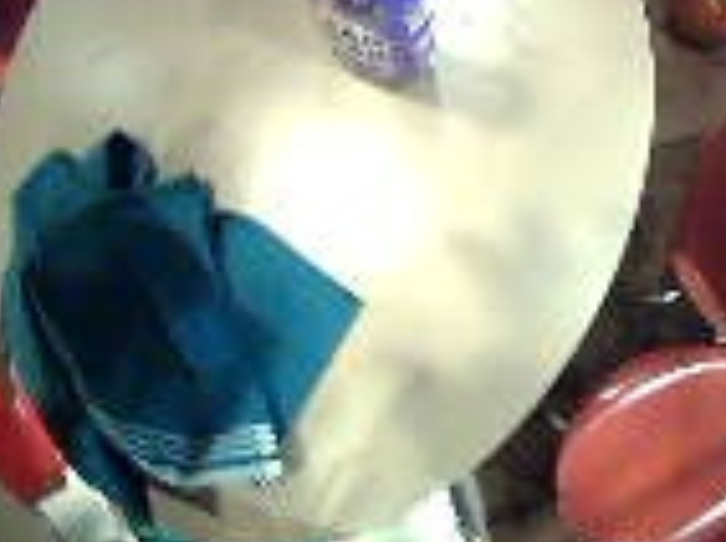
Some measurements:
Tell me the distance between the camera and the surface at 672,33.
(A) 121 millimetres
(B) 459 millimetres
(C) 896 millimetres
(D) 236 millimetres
(C) 896 millimetres
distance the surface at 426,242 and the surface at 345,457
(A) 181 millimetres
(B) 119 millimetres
(A) 181 millimetres
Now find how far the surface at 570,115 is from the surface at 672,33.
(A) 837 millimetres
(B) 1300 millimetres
(B) 1300 millimetres
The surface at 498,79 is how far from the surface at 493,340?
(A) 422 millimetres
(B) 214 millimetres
(B) 214 millimetres
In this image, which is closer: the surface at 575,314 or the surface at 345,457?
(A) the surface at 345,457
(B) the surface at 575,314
(B) the surface at 575,314
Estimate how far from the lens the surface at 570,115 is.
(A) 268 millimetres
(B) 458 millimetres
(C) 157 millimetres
(A) 268 millimetres
